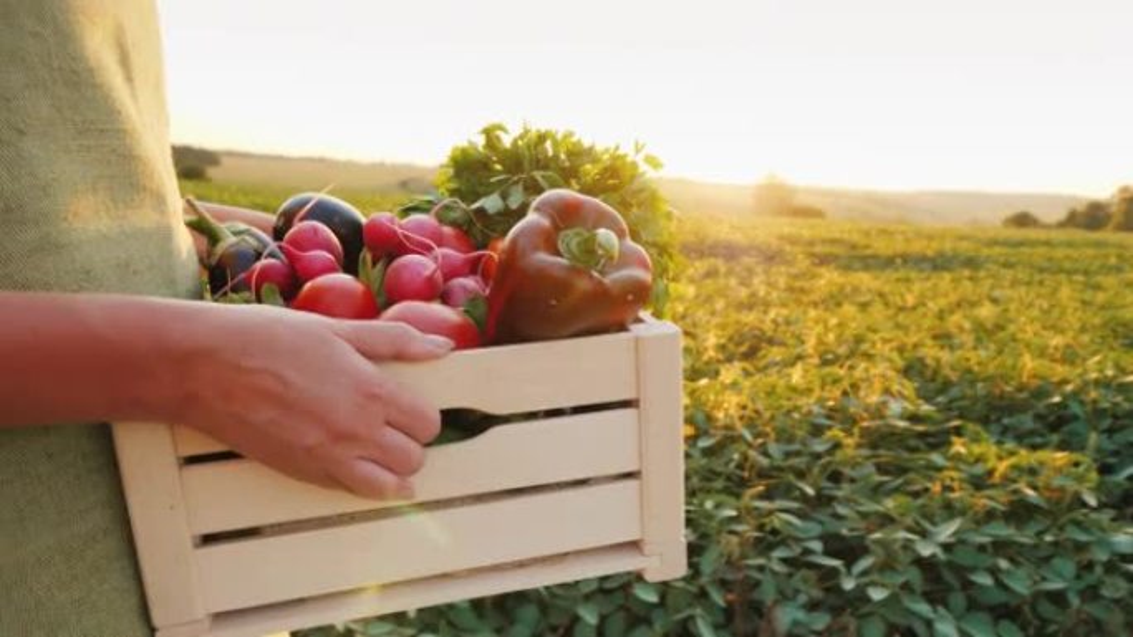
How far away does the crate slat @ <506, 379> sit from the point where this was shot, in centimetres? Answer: 88.9
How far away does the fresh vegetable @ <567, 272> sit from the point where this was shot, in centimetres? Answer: 90.3
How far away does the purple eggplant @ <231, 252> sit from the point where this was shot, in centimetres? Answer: 97.7
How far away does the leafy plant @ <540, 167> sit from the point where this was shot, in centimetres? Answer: 109.0
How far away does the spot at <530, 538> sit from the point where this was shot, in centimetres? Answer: 93.7
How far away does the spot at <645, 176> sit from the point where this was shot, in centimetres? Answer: 106.7
